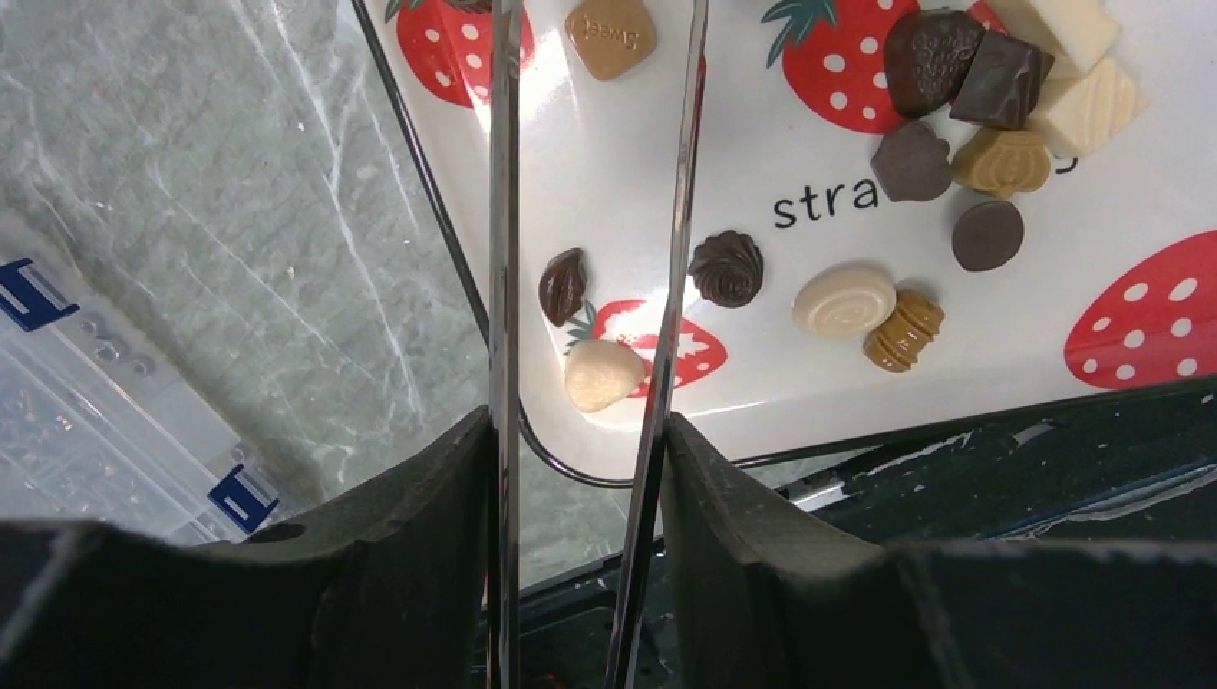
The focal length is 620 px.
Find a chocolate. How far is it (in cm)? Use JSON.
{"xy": [844, 299], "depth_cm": 23.7}
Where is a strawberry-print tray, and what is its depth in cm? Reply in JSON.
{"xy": [992, 352], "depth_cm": 25.3}
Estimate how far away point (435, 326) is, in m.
0.273
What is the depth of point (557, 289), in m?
0.247
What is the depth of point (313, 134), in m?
0.241
